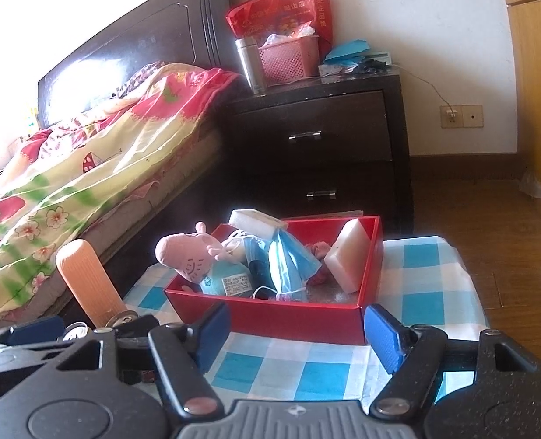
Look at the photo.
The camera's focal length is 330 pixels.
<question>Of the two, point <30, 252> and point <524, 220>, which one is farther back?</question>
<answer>Point <524, 220>.</answer>
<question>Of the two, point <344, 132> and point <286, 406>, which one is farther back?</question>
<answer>Point <344, 132>.</answer>
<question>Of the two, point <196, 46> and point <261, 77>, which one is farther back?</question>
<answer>Point <196, 46>.</answer>
